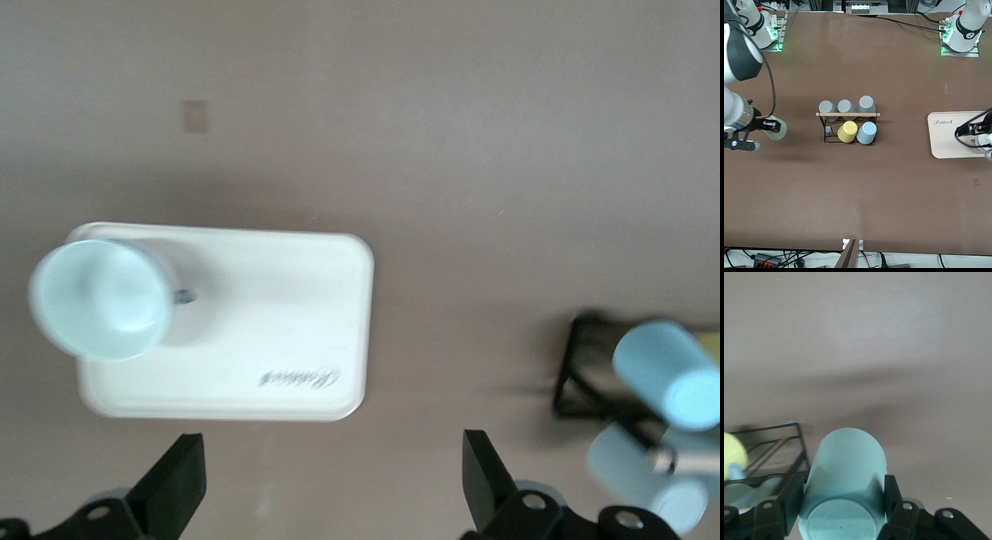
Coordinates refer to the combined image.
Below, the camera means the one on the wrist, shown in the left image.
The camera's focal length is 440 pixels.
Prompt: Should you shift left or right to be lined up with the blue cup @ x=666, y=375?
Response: Right

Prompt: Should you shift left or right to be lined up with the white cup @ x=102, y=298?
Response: Left

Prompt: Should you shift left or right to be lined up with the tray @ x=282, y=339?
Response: Left

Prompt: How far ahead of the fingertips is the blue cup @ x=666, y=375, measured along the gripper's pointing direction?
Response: Approximately 223 mm

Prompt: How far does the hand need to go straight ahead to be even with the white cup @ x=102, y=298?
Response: Approximately 279 mm

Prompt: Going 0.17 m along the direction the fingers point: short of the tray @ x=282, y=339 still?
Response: Yes

